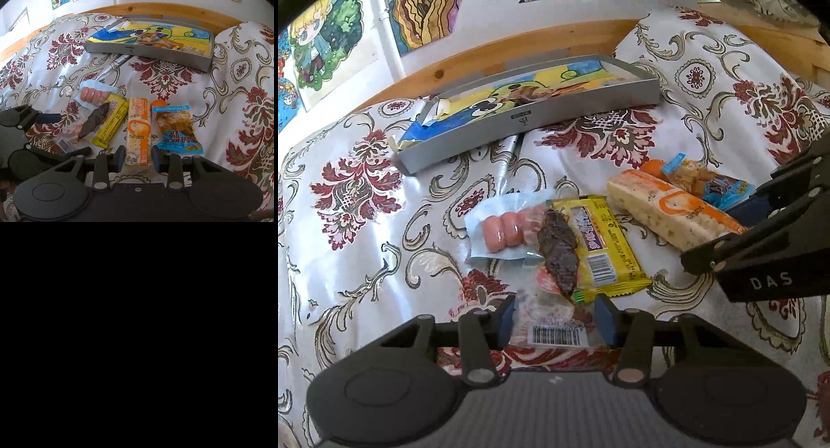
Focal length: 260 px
quick check: the yellow bar near (603, 248) or the grey tray near (533, 117) closer to cam? Format: JSON
Answer: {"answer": "yellow bar"}
Which is the closer of the two, the spot at (631, 60) or the spot at (712, 155)? Format: JSON
Answer: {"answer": "spot at (712, 155)"}
I'm checking: the sausage pack near (502, 231) further than 49 centimeters from the camera? Format: JSON
Answer: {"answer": false}
Which is farther out, the spot at (757, 185) or the spot at (487, 67)? Format: JSON
Answer: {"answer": "spot at (487, 67)"}
Need depth of the spot at (629, 70) from the camera. (in centimetres) Format: JSON
Answer: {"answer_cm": 33.0}
Tell me the distance between the camera and the spot at (737, 78). (in centimetres) Format: JSON
Answer: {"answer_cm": 21.2}
What is the depth value of the spot at (739, 97), in centimetres? Format: JSON
Answer: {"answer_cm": 21.1}
how far away is the grey tray near (533, 117) from the spot at (631, 60)
(in centimetres) Format: JSON
Answer: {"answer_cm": 23.6}
